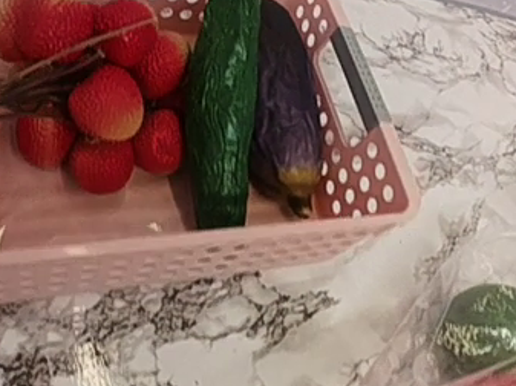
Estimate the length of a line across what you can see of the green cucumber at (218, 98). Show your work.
Actual span: about 3.7 cm
Endpoints: (188, 96), (254, 101)
Span in the image = sqrt((254 - 188)^2 + (101 - 96)^2) = 66 px
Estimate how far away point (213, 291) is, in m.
0.296
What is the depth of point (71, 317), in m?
0.246
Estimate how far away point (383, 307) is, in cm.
35.5
